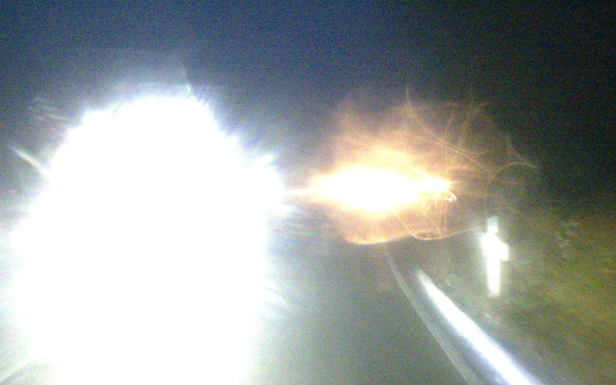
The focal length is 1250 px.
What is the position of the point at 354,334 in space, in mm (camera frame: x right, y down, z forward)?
(462, 1406, 12492)

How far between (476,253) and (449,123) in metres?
1.46

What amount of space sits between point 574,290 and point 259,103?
2277 inches

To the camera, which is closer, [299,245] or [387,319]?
[387,319]

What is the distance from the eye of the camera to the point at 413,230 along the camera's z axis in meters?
13.9

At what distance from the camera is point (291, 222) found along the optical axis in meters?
71.2

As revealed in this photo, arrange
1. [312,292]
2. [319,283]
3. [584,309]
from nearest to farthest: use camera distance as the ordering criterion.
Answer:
[584,309], [312,292], [319,283]

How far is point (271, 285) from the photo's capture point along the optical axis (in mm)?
17397

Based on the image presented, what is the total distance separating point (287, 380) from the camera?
30.9 feet

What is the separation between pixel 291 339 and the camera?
470 inches

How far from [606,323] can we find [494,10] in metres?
16.0

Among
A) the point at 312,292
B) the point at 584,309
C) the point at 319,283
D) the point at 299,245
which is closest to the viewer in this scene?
the point at 584,309

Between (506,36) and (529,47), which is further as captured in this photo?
(506,36)

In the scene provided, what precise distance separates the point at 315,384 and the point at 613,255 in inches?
221

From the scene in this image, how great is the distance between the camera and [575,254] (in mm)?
15987

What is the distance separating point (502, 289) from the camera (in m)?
13.8

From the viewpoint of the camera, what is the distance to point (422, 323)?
1344 centimetres

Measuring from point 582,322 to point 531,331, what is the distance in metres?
1.12

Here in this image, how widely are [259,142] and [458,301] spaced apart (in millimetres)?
56944

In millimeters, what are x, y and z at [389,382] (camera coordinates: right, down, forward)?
(625, 1443, 9536)

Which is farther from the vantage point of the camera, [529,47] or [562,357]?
[529,47]

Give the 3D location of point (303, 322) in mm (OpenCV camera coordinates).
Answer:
(-44, 1366, 13251)

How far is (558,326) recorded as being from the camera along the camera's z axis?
11.3 metres
